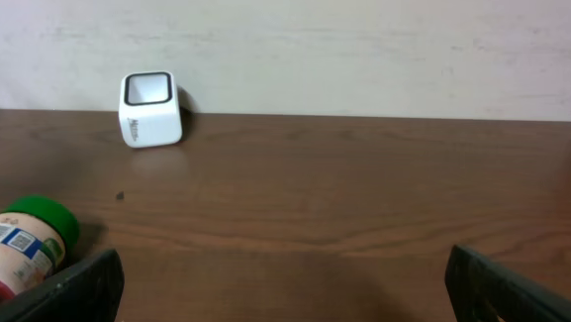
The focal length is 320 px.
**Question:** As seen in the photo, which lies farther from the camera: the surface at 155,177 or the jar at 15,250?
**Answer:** the surface at 155,177

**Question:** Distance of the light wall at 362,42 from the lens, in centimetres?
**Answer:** Roughly 53.4 centimetres.

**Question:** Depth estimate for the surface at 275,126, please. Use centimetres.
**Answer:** The depth is 56.3 centimetres.

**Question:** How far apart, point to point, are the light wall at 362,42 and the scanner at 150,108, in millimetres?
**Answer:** About 355 millimetres apart.

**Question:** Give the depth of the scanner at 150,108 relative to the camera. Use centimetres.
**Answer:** 47.1 centimetres from the camera.

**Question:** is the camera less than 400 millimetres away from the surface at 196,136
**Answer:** nope

